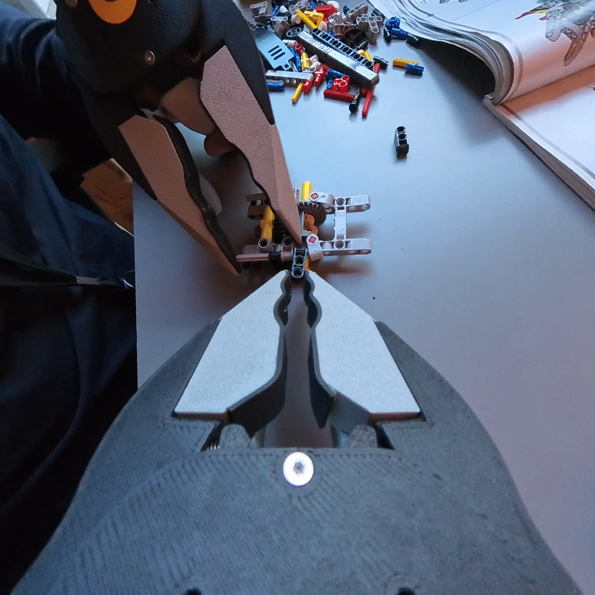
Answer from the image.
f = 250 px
| the grey table seen at 482,322 observed depth | 140 millimeters. |
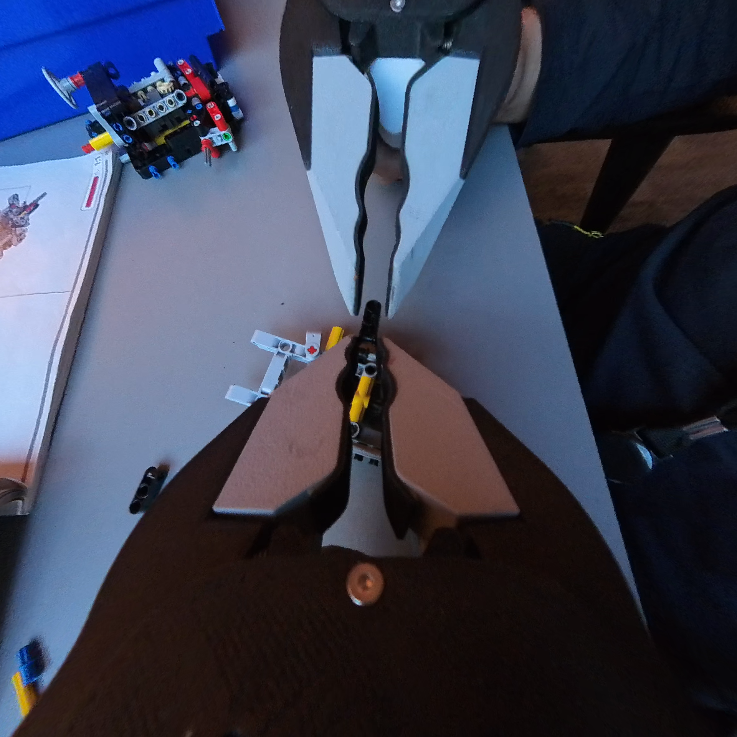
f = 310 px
| the blue bin seen at 99,48 observed depth | 246 millimeters. |
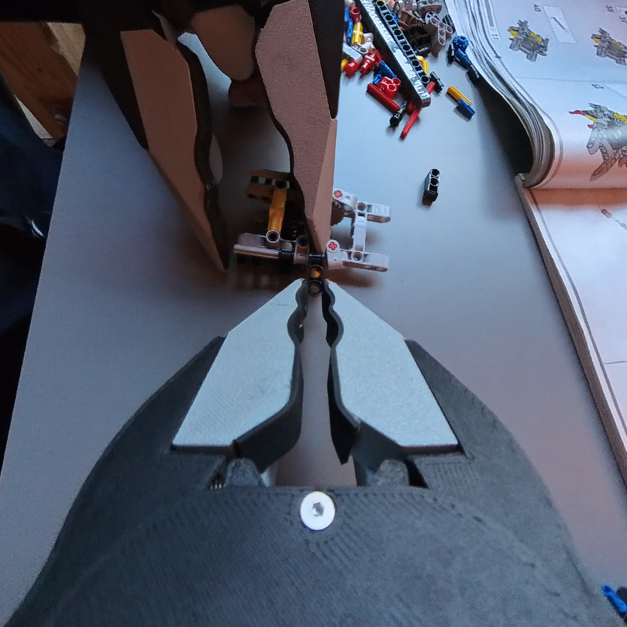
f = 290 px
| the open instruction booklet seen at 606,134 observed depth | 186 millimeters. |
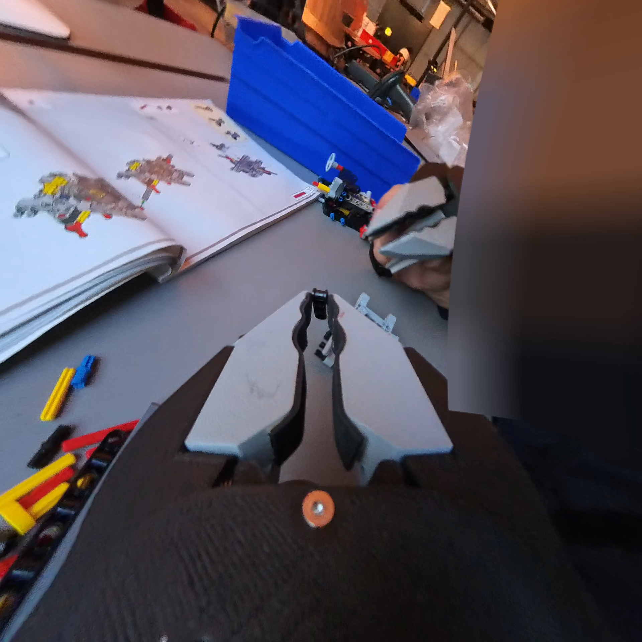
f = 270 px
| the blue bin seen at 312,104 observed depth | 359 millimeters. |
